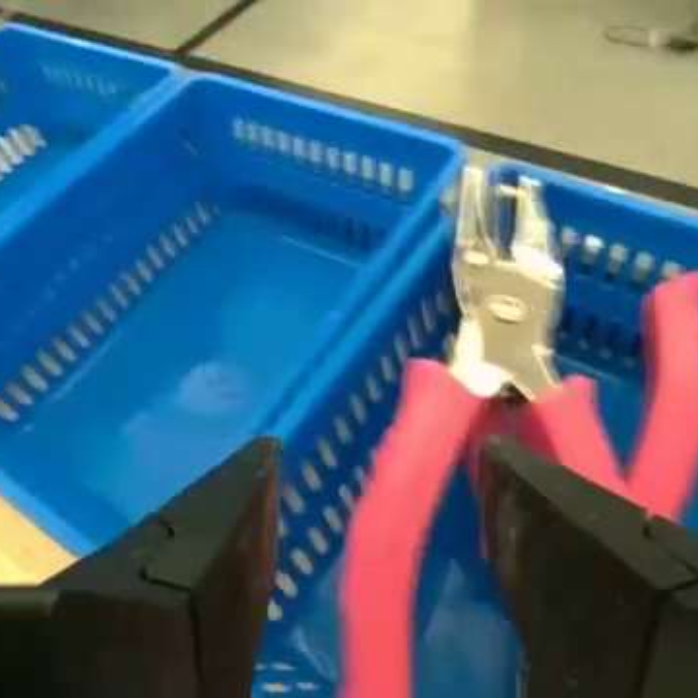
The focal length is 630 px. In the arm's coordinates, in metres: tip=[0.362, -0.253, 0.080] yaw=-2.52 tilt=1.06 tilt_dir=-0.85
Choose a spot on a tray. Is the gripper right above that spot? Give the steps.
Tray: at (82, 291)
Going straight down, the gripper lands at: (390, 525)
Gap right in the picture ≈ -0.101 m
Gap up in the picture ≈ 0.099 m
Picture right, in the arm's axes = (cos(yaw), sin(yaw)) = (cos(-2.52), sin(-2.52)) = (-0.813, -0.582)
Picture up, in the arm's axes = (-sin(yaw), cos(yaw)) = (0.582, -0.813)
Move = gap right × picture right + gap up × picture up = -0.101 × (-0.813, -0.582) + 0.099 × (0.582, -0.813) = (0.140, -0.022) m
New position = tip + move = (0.362, -0.253) + (0.140, -0.022) = (0.502, -0.275) m
Length of the move = √(0.140² + (-0.022)²) = 0.142 m
Lined up (within 0.02 m)? 0.142 ≥ 0.02, so no
